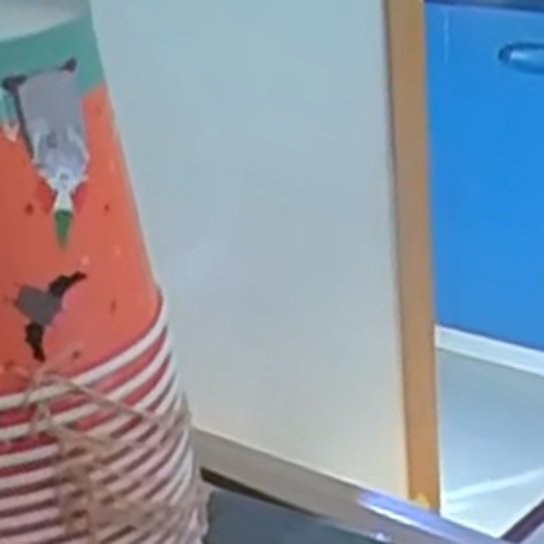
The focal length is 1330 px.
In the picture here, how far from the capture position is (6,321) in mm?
513

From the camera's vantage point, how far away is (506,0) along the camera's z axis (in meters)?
2.341

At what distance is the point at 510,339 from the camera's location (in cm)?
269.4

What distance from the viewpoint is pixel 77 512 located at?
0.541 meters

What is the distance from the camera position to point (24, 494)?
21.12 inches

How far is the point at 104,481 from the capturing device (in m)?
0.542

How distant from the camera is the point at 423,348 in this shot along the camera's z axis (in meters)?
2.501

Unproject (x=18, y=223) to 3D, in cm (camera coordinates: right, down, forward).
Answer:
(-9.4, -1.8, 50.7)

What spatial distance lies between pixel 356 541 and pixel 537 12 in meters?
1.733

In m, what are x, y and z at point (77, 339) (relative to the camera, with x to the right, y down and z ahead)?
(-0.077, 0.027, 0.532)

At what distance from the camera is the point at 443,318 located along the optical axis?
270.0 cm

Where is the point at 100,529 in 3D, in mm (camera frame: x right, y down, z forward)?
(-71, 107, 553)

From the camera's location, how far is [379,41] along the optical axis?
63.89 inches

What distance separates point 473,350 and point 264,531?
1960 millimetres

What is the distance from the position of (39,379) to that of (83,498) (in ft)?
0.187
